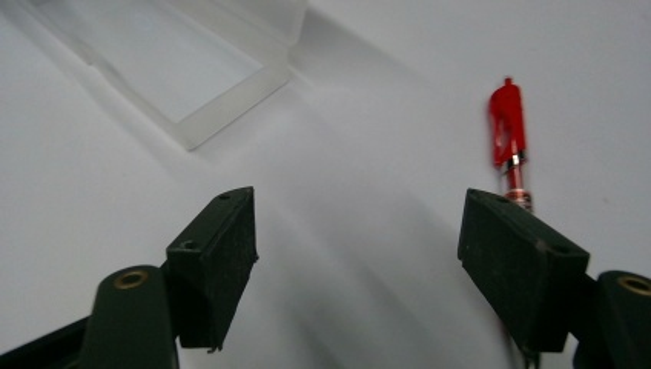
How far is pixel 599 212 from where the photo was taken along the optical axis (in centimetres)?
14.9

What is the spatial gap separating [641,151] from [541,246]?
157 mm

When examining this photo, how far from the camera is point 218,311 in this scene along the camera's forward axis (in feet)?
0.223

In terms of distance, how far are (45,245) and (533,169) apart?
0.219 metres

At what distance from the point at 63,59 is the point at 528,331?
253 mm

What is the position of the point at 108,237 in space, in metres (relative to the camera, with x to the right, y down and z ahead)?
(-0.090, 0.022, 0.138)

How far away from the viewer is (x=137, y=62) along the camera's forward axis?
19.3 centimetres

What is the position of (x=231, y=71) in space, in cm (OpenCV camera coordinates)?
(-5.4, -6.4, 19.0)

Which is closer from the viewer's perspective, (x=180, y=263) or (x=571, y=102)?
(x=180, y=263)

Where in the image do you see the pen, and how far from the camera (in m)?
[508, 131], 0.161 m

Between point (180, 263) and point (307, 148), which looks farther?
point (307, 148)

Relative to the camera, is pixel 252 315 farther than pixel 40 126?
No

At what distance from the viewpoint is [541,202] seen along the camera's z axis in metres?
0.151

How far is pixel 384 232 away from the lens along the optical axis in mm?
142

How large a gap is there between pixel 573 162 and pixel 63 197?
0.239 meters

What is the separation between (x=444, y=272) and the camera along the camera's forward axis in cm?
13.3

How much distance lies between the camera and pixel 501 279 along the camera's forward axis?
7.7 cm

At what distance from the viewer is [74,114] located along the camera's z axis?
17.2 centimetres
